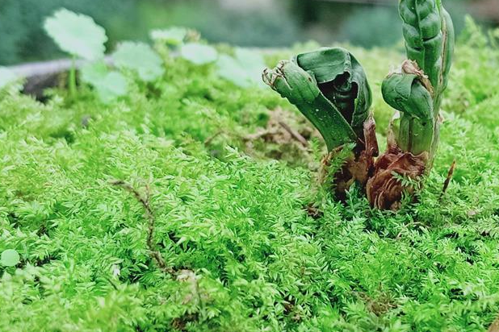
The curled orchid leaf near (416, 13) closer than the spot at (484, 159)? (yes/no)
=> yes
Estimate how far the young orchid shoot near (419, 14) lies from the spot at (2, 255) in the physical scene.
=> 3.1 in
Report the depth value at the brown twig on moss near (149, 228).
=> 5.9 in
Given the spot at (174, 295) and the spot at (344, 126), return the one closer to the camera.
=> the spot at (174, 295)
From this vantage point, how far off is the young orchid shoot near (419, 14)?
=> 5.9 in
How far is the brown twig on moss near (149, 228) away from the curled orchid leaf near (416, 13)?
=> 2.2 in
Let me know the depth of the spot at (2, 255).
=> 5.9 in
